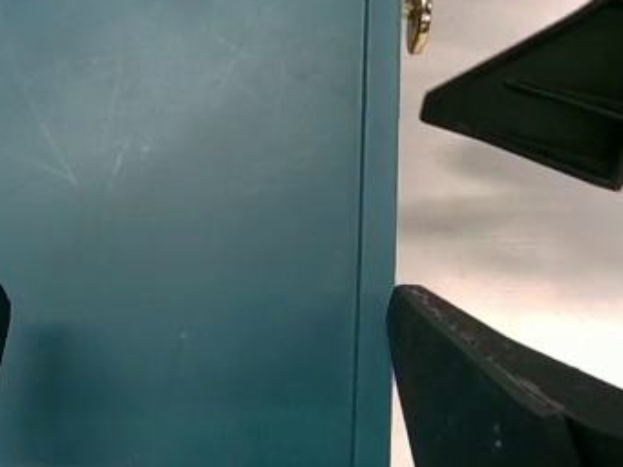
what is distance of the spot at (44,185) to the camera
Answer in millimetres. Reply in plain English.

The distance from the camera to the spot at (44,185) is 161 mm.

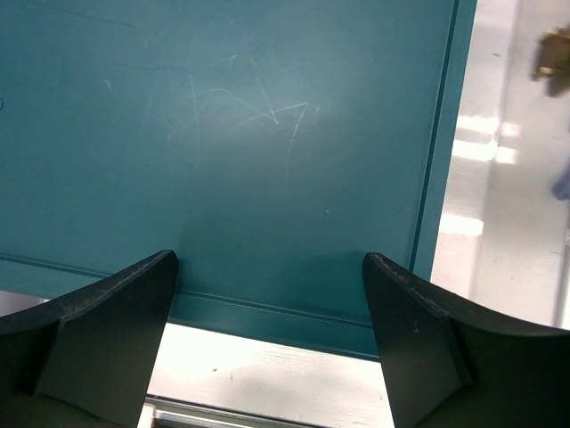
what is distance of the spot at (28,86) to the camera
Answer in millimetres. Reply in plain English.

The distance from the camera to the spot at (28,86) is 151 mm.

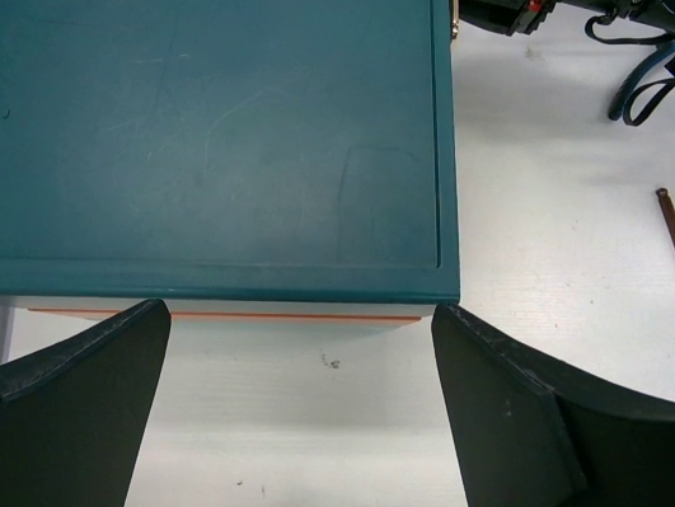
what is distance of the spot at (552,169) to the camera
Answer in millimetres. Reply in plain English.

The distance from the camera to the spot at (552,169) is 463 mm.

